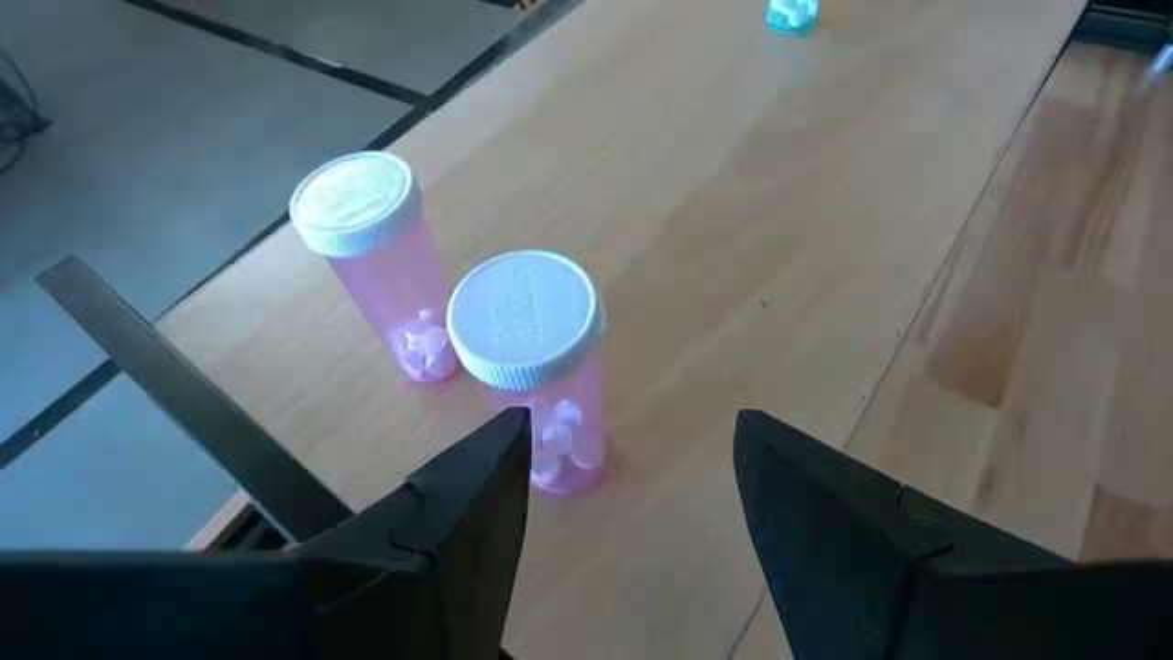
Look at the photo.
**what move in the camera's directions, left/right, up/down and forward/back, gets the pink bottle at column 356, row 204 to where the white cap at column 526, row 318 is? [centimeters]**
3.7 centimetres right; 2.4 centimetres down; 2.1 centimetres back

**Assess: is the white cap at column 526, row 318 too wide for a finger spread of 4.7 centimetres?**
no

